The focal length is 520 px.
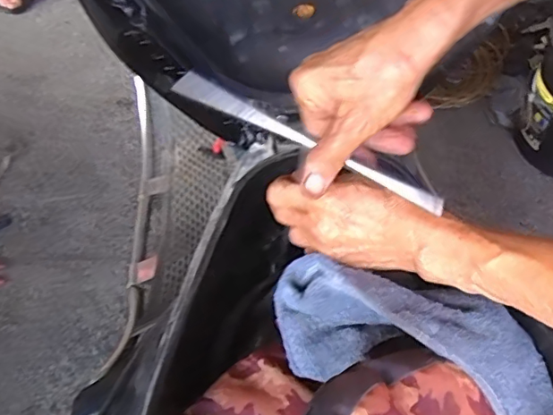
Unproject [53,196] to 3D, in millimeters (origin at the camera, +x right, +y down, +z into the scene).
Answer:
(-501, -34, 1297)

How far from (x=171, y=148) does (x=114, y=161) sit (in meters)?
0.43

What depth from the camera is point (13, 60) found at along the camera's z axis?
61.93 inches

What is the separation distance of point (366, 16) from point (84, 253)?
0.92 metres

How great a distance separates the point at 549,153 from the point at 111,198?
1.06m

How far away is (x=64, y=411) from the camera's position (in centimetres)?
103.7

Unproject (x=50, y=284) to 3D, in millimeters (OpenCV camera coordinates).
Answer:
(-448, 149, 1173)

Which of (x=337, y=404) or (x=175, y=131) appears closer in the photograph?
(x=337, y=404)

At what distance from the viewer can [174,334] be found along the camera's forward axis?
40.9 centimetres

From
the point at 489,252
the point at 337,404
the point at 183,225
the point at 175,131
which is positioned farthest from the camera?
the point at 175,131

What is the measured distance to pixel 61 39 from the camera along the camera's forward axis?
5.360 ft

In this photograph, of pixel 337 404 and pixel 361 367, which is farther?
pixel 361 367

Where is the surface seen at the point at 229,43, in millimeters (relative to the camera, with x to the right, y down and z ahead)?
(-42, -149, 471)

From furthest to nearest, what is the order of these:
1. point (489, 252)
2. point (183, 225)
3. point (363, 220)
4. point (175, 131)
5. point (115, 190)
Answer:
point (115, 190) → point (175, 131) → point (183, 225) → point (363, 220) → point (489, 252)

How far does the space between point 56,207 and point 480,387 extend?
113.3 cm

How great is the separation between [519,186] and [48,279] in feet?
3.55

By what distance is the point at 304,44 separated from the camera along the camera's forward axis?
49.9cm

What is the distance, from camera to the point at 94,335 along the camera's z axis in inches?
43.55

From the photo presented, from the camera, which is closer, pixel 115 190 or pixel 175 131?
pixel 175 131

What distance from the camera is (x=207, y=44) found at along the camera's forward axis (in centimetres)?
45.6

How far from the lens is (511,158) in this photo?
50.38 inches

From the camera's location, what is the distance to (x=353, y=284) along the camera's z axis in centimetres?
38.3

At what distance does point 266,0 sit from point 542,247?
0.994ft
